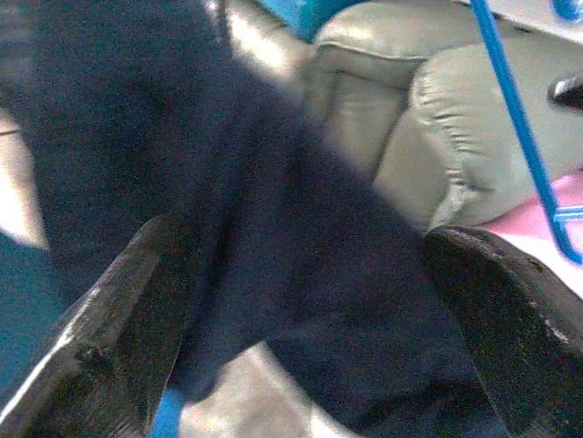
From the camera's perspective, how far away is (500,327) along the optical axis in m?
0.07

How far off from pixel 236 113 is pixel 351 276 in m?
0.06

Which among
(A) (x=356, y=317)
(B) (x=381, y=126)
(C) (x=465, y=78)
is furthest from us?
(B) (x=381, y=126)

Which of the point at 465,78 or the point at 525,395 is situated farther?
the point at 465,78

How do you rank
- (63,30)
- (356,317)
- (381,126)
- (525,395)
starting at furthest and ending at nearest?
1. (381,126)
2. (356,317)
3. (63,30)
4. (525,395)

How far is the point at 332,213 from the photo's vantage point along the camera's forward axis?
0.324 feet

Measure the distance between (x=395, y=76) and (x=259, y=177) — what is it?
0.53m

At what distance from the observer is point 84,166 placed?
3.89 inches

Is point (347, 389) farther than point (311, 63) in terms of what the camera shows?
No

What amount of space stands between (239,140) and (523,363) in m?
0.08

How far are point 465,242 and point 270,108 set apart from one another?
0.183 ft

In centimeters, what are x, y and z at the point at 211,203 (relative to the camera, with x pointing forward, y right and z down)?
(10.0, -2.2, -0.4)

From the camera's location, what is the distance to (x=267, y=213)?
9.9 centimetres

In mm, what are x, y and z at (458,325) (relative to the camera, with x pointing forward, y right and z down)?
(87, 38, 25)

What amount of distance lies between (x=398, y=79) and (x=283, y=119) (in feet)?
1.73

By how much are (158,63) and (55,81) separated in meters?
0.03

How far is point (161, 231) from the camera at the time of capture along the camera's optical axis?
0.08 m

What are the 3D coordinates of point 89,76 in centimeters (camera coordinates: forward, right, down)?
(9.0, -5.0, -3.5)

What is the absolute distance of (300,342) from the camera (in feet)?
0.38

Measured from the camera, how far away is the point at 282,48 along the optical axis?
715 millimetres

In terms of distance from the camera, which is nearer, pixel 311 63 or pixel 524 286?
pixel 524 286

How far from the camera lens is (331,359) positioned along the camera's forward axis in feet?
0.38

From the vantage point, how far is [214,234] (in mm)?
101
